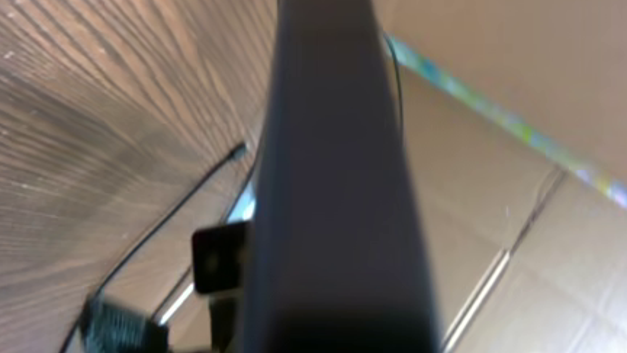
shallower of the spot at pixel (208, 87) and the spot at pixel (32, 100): spot at pixel (32, 100)
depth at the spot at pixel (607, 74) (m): 0.685
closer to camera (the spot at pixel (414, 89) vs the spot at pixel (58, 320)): spot at pixel (58, 320)
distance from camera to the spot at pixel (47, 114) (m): 0.203
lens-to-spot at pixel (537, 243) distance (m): 0.975
